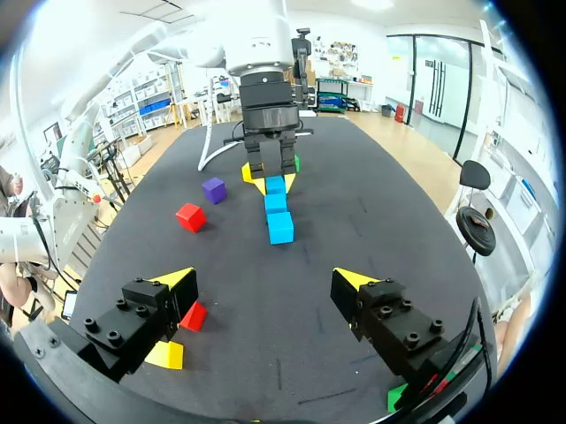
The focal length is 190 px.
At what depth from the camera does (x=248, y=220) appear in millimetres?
282

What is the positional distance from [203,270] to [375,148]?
20.11 inches

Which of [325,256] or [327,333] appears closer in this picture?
[327,333]

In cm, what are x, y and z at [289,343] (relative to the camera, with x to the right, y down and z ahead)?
(1.9, 13.8, 14.8)

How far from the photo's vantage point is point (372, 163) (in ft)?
1.279

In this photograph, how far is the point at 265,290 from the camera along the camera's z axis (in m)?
0.197

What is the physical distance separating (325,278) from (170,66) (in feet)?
15.414

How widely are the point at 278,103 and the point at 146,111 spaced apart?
4.896 metres

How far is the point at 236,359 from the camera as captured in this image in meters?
0.135

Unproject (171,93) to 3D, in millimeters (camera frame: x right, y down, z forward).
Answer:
(-2259, -2557, 3267)

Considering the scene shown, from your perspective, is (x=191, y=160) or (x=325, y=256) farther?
(x=191, y=160)

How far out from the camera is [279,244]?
245 mm

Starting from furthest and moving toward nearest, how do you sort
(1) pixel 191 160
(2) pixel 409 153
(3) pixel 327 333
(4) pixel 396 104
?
(4) pixel 396 104
(2) pixel 409 153
(1) pixel 191 160
(3) pixel 327 333

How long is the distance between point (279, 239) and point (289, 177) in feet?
0.365

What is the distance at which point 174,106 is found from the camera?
134.65 inches

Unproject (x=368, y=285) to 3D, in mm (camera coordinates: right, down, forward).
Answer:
(44, 37, 70)

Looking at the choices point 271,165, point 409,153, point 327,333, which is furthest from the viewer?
point 409,153

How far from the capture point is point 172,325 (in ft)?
0.212

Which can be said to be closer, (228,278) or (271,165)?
(228,278)

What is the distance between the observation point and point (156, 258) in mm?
231

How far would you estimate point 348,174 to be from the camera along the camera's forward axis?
0.361 metres

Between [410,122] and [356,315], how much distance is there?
4946mm

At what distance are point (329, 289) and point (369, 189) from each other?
0.714 ft
